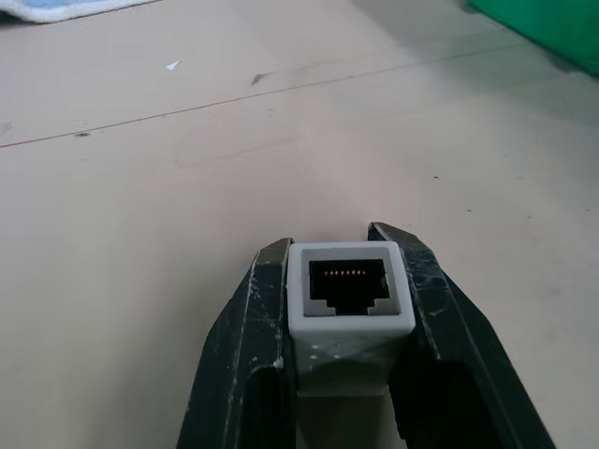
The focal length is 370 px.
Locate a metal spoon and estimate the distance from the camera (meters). Can't see any metal spoon
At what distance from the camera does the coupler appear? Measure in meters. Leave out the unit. 0.075
